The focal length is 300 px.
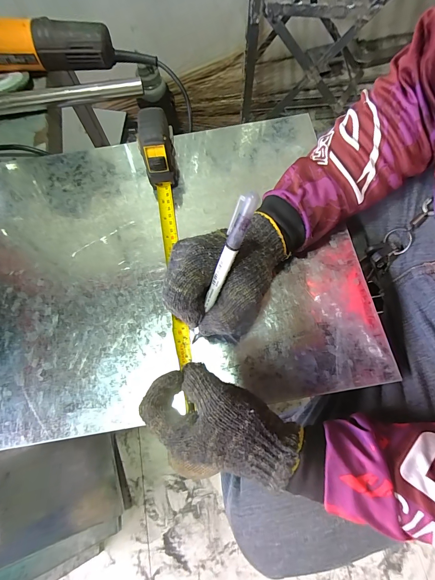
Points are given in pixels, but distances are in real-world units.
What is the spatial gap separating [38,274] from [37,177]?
13.6 cm

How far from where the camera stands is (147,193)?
0.379m

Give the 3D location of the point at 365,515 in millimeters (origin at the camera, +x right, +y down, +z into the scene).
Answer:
(109, 166, 218)

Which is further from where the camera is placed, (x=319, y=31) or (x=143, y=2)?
(x=319, y=31)

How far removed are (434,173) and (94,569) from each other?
3.234 ft

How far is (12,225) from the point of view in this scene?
363 millimetres

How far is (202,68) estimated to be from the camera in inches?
39.86

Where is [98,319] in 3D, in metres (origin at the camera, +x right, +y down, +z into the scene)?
(-0.130, 0.033, 0.323)

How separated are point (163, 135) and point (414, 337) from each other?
13.86 inches

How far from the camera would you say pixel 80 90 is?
42.2cm

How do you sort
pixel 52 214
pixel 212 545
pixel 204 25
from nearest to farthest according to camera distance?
pixel 52 214 → pixel 212 545 → pixel 204 25

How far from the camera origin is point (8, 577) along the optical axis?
48.7 cm

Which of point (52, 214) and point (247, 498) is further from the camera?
point (52, 214)

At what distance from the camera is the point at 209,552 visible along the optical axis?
2.215ft

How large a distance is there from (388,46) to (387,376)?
1447 mm

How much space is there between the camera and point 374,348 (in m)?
0.305

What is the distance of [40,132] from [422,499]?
22.86 inches

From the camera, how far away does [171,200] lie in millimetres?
370

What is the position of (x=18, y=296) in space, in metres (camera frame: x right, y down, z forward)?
(-0.224, 0.007, 0.334)

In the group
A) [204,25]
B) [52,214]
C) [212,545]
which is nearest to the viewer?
[52,214]

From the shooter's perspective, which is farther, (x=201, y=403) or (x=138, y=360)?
(x=138, y=360)

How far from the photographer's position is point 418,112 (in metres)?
0.266

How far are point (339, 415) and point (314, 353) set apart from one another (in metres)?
0.072
